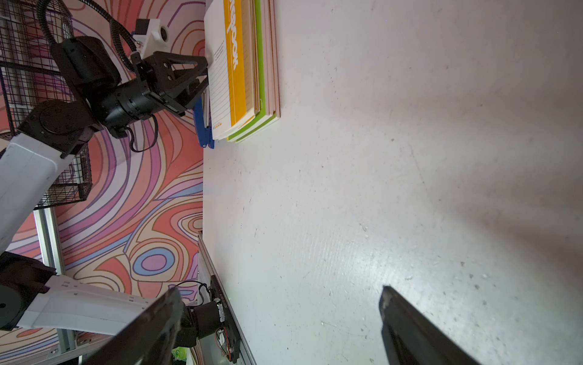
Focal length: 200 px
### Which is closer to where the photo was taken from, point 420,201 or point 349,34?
I'd say point 420,201.

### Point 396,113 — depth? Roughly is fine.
It's 14 cm away.

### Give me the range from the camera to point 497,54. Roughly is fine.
I'd say 10 cm.

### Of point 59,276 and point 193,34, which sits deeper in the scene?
The farther one is point 193,34.

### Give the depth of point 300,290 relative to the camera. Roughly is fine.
The camera is 24 cm from point 300,290.

